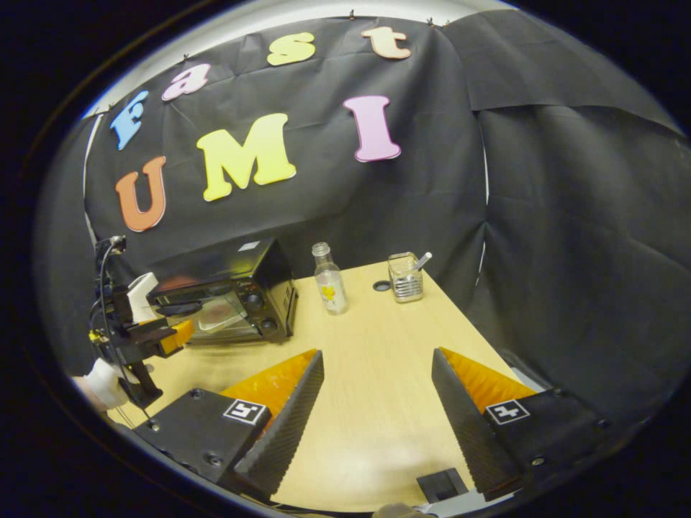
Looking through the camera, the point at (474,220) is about 817 mm away.
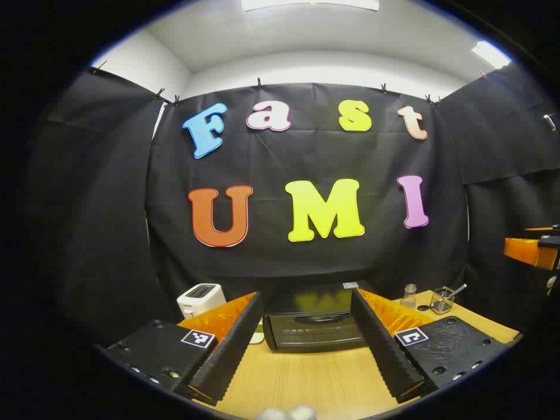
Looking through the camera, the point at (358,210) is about 761 mm away.
